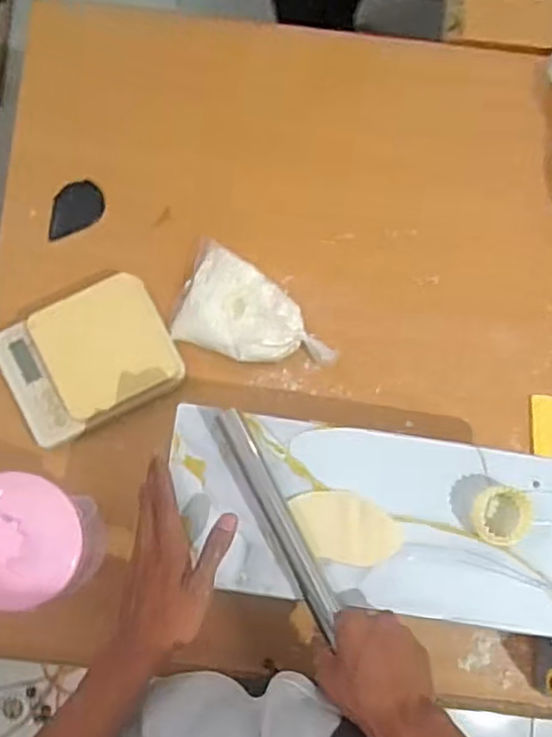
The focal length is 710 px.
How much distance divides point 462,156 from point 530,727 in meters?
1.149

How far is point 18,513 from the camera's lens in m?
0.591

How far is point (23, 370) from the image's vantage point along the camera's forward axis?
0.771 meters

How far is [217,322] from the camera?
785mm

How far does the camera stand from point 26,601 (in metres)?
0.581

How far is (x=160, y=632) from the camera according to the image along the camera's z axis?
52.8 cm

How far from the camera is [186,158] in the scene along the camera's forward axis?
0.887 meters

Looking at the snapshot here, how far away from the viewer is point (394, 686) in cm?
51.6

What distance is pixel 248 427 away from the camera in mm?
625

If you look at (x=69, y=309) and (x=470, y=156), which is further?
(x=470, y=156)

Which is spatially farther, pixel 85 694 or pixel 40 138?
pixel 40 138

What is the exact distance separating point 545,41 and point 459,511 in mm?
559

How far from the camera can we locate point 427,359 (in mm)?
800

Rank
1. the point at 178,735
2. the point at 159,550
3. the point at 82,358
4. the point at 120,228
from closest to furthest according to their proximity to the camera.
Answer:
1. the point at 178,735
2. the point at 159,550
3. the point at 82,358
4. the point at 120,228

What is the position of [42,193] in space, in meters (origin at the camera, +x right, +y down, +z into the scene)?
(-0.258, -0.184, 0.837)

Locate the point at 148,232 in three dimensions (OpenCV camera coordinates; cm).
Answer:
(-14.5, -14.6, 85.3)

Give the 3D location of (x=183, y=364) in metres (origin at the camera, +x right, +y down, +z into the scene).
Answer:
(-0.101, 0.002, 0.782)

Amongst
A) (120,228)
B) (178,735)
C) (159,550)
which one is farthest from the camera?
(120,228)

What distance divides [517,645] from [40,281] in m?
0.660

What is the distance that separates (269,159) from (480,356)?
1.139 ft

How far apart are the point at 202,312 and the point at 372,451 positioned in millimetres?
262

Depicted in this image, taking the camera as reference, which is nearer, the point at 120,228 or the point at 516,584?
the point at 516,584

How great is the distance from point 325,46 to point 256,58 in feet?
0.269
